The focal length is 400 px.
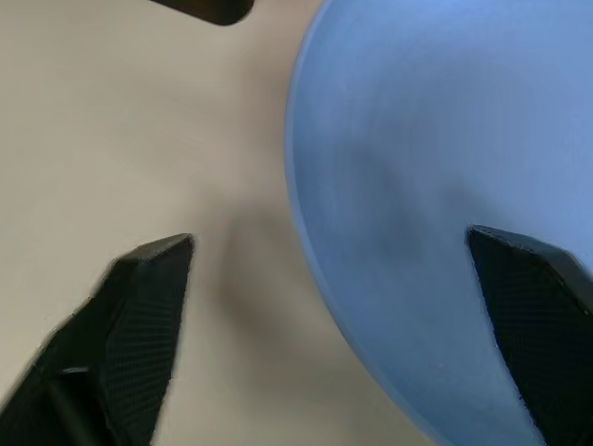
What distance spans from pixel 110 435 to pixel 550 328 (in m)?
0.075

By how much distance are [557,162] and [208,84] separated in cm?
12.3

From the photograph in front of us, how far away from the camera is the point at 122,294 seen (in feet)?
0.219

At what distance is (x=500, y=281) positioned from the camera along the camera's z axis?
0.086 metres

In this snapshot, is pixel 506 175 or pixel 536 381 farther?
pixel 506 175

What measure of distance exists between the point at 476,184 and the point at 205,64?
105 millimetres

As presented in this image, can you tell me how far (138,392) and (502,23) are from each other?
0.161 m

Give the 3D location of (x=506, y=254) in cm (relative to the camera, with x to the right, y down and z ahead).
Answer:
(4.4, 0.7, 8.3)

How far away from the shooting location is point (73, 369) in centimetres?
5.7

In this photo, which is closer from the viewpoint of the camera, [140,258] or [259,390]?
[140,258]

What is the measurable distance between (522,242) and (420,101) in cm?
6.8

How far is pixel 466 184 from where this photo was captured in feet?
0.415

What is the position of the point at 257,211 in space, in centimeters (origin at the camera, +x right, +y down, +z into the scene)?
(-1.2, -0.4, 13.1)

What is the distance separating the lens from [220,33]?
155mm

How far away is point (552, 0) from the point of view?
145 millimetres

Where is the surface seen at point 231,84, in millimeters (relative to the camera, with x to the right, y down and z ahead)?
(-24, -51, 147)

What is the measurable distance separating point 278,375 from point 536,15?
0.504 feet

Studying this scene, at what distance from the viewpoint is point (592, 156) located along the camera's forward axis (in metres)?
0.131

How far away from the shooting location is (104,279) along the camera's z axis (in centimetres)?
7.1

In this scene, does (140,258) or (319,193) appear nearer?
(140,258)

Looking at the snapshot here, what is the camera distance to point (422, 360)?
0.104 m
